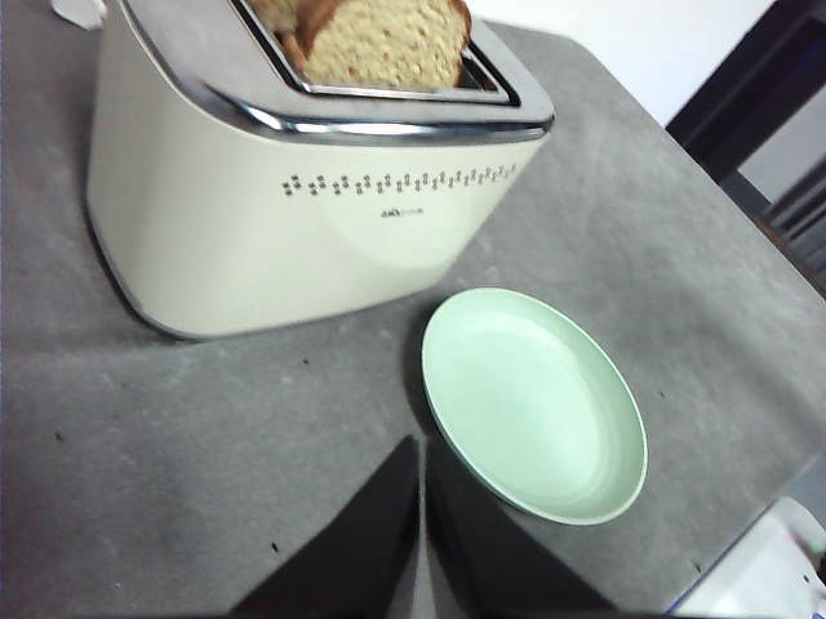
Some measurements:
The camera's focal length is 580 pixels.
The gripper tips — how far from the toaster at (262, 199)? 7.4 inches
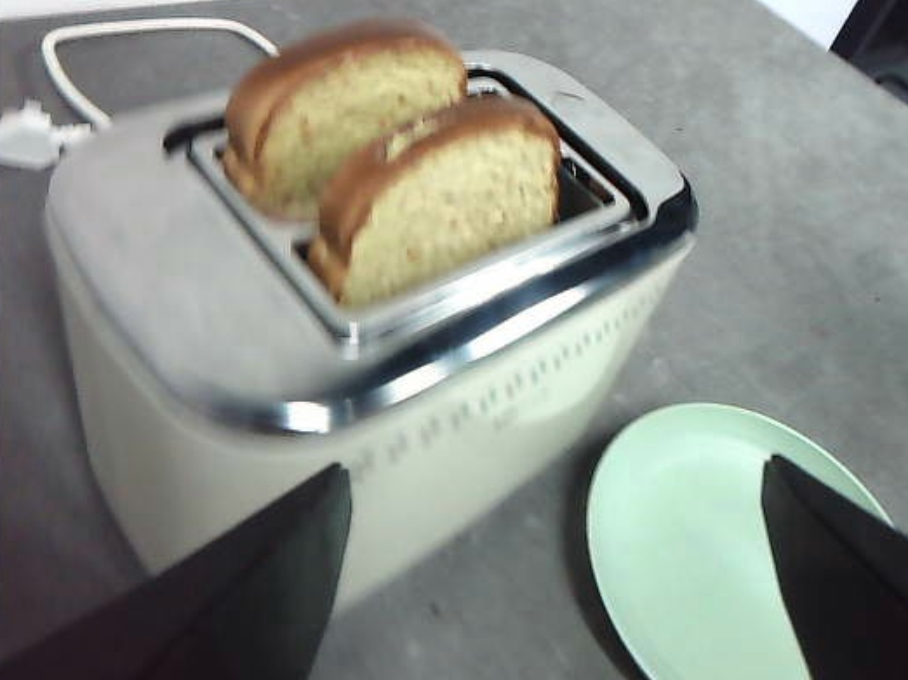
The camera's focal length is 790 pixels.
The gripper tips — how far from the toaster? 5.8 inches
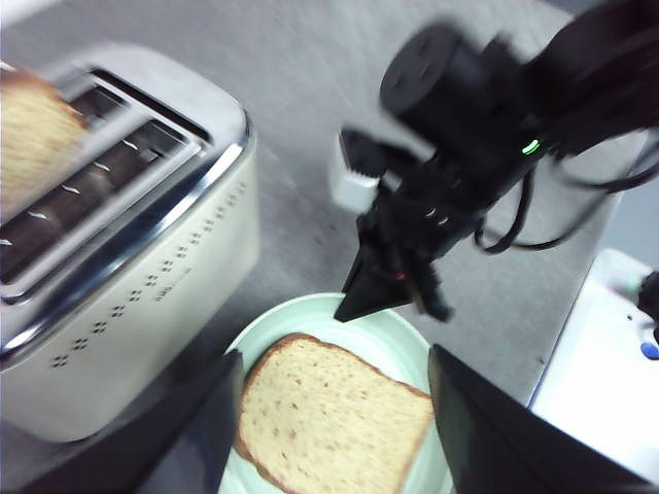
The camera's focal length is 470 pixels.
The gripper tips — how far from the toaster? 7.6 inches
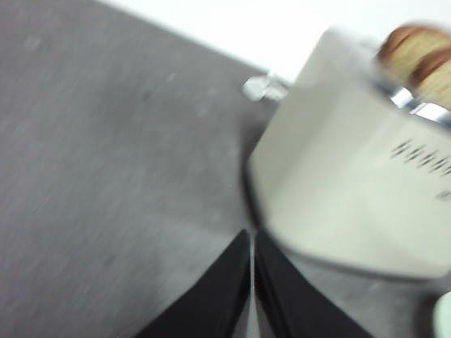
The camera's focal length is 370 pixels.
The gripper tips — how far from the toaster? 7.6 inches
